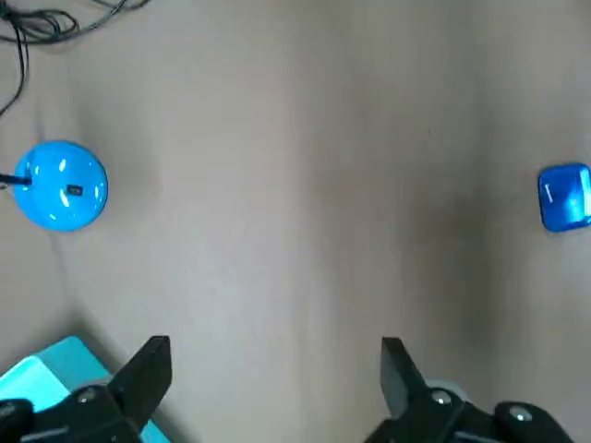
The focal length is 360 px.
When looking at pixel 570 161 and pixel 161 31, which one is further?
pixel 570 161

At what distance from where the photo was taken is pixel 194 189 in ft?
1.899

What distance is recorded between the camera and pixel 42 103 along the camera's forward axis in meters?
0.557

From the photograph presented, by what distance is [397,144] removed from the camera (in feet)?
1.933

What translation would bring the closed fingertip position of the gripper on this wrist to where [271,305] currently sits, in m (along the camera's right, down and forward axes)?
(-0.035, 0.082, 0.444)

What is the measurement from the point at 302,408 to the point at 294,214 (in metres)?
0.336

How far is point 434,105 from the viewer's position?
58.7 centimetres

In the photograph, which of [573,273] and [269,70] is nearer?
[269,70]

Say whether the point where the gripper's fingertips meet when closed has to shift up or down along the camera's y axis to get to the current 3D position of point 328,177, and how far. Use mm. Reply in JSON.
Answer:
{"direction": "up", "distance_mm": 131}

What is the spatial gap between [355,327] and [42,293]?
52.0 centimetres

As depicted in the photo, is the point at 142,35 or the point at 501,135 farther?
the point at 501,135

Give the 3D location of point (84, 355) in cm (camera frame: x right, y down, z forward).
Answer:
(-34.2, 20.8, 57.0)

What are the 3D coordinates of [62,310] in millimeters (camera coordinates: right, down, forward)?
(-386, 138, 584)

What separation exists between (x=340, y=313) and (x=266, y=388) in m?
0.181

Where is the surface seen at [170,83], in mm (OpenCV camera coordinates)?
(-201, -227, 564)

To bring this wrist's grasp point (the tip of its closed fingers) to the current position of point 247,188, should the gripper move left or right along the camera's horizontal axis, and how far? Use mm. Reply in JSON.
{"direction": "left", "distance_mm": 72}

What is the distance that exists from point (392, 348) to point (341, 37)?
565 mm

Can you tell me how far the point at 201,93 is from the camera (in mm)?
568

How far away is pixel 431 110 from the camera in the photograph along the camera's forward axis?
58.8 cm

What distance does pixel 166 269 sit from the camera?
1.925 ft

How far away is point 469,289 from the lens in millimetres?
614

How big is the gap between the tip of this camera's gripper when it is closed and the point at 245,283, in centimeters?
44.8

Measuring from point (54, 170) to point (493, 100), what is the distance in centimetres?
71.0

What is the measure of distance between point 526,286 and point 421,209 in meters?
0.235

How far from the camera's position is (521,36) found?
23.05 inches
